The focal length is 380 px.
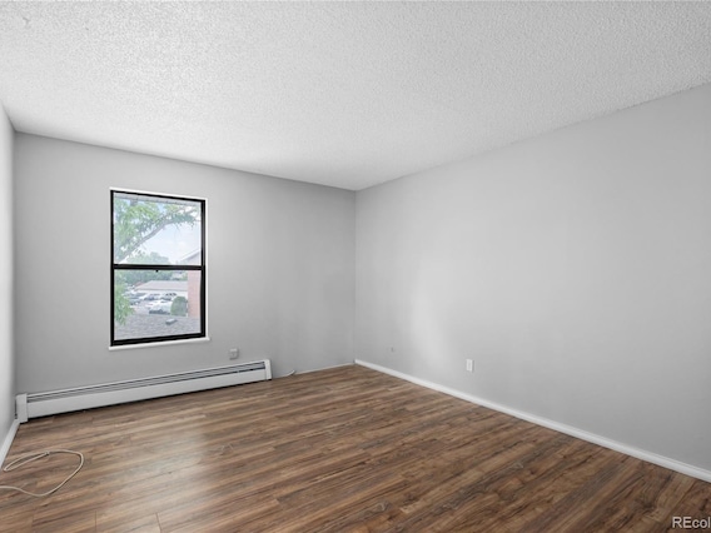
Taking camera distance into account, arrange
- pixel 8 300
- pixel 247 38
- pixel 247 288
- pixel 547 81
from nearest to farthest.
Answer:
pixel 247 38 < pixel 547 81 < pixel 8 300 < pixel 247 288

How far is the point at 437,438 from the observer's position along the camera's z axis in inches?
120

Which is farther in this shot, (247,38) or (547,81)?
(547,81)

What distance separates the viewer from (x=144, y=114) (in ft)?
9.81

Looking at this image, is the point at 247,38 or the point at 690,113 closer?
the point at 247,38

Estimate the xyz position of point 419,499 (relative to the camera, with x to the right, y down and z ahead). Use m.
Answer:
(0.37, 1.36, 2.19)

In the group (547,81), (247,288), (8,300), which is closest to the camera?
(547,81)

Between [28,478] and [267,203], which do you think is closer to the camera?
[28,478]

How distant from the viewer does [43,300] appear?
11.4 feet

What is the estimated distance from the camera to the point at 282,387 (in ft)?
14.5

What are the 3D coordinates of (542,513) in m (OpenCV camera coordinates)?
(1.03, 1.36, 2.08)

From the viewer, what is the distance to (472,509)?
211 centimetres

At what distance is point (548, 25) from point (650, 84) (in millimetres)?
1124

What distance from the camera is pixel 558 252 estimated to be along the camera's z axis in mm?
3270

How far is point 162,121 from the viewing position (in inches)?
124

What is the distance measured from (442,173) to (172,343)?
11.7 ft

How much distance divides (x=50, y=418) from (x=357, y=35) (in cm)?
403

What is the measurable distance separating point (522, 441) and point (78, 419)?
3.83 m

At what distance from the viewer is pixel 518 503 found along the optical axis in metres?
2.17

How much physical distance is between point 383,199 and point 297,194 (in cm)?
118

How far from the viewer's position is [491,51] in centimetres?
218

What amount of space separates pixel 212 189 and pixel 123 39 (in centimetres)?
242

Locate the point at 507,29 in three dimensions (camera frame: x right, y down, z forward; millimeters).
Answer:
(796, -1242, 1981)
